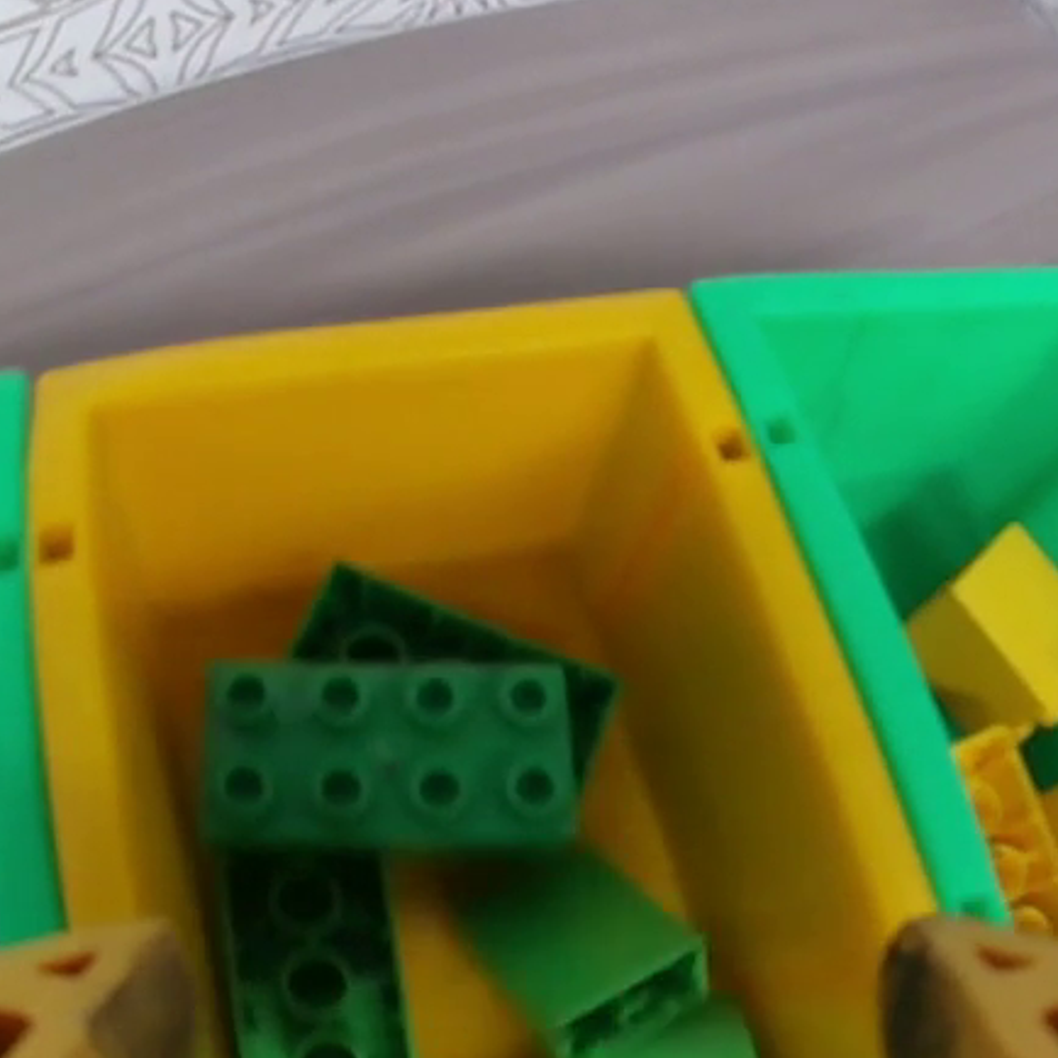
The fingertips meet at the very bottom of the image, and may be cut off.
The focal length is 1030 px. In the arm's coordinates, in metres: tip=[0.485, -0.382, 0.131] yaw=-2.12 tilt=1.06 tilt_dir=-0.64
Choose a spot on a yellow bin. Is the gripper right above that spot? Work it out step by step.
Yellow bin: pixel (369, 442)
Spot straight below the gripper: (425, 1031)
Gap right in the image ≈ -0.019 m
Gap up in the image ≈ 0.101 m
Image right, in the arm's axes = (cos(yaw), sin(yaw)) = (cos(-2.12), sin(-2.12)) = (-0.522, -0.853)
Image up, in the arm's axes = (-sin(yaw), cos(yaw)) = (0.853, -0.522)
Move = gap right · image right + gap up · image up = -0.019 · (-0.522, -0.853) + 0.101 · (0.853, -0.522) = (0.096, -0.037) m
Goal = tip + move = (0.485, -0.382) + (0.096, -0.037) = (0.581, -0.419) m
Distance to move = √(0.096² + (-0.037)²) = 0.103 m
Lined up (within 0.02 m)? 0.103 ≥ 0.02, so no
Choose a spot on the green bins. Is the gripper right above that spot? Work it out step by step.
Green bins: pixel (956, 388)
Spot straight below the gripper: (425, 1031)
Gap right in the image ≈ 0.117 m
Gap up in the image ≈ 0.138 m
Image right, in the arm's axes = (cos(yaw), sin(yaw)) = (cos(-2.12), sin(-2.12)) = (-0.522, -0.853)
Image up, in the arm's axes = (-sin(yaw), cos(yaw)) = (0.853, -0.522)
Move = gap right · image right + gap up · image up = 0.117 · (-0.522, -0.853) + 0.138 · (0.853, -0.522) = (0.057, -0.172) m
Goal = tip + move = (0.485, -0.382) + (0.057, -0.172) = (0.542, -0.554) m
Distance to move = √(0.057² + (-0.172)²) = 0.181 m
Lined up (within 0.02 m)? 0.181 ≥ 0.02, so no
